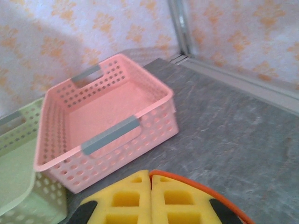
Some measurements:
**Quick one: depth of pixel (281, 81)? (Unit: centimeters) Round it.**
Roughly 37 centimeters

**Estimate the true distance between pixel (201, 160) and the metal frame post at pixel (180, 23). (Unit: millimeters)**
Roughly 430 millimeters

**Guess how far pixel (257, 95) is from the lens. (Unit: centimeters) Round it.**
Roughly 34 centimeters

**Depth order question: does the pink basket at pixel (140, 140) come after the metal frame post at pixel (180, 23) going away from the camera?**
No

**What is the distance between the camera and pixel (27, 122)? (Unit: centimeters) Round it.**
Roughly 43 centimeters

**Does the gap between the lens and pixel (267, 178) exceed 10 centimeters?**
Yes

